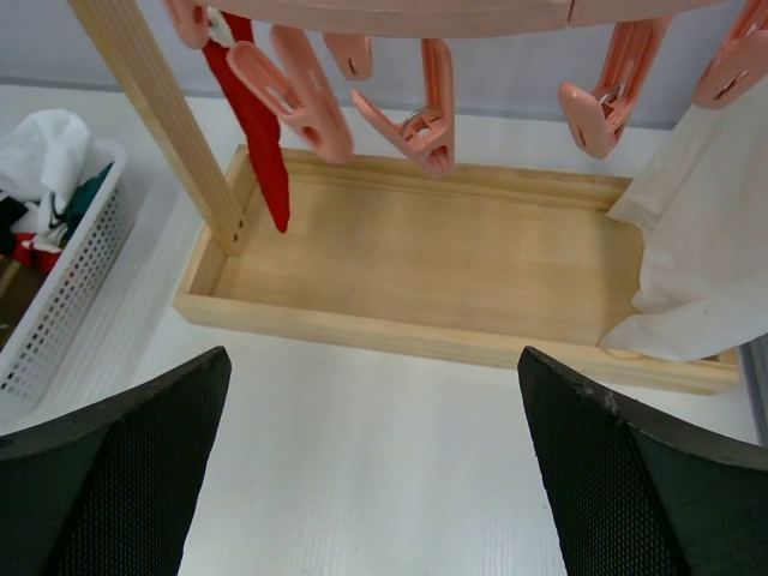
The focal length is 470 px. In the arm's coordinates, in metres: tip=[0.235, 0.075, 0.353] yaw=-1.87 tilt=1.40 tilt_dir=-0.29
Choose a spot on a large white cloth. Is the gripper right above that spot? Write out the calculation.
Large white cloth: at (697, 203)
Going straight down, the gripper lands at: (395, 495)
Error right in the image ~ 0.290 m
Error up in the image ~ 0.232 m
Image right, in the arm's axes = (cos(yaw), sin(yaw)) = (cos(-1.87), sin(-1.87)) = (-0.295, -0.956)
Image up, in the arm's axes = (-sin(yaw), cos(yaw)) = (0.956, -0.295)
Move = error right * image right + error up * image up = 0.290 * (-0.295, -0.956) + 0.232 * (0.956, -0.295) = (0.136, -0.346) m
New position = tip + move = (0.235, 0.075) + (0.136, -0.346) = (0.371, -0.271) m
Length of the move = sqrt(0.136**2 + (-0.346)**2) = 0.372 m
Lined up (within 0.02 m)? 0.372 >= 0.02, so no
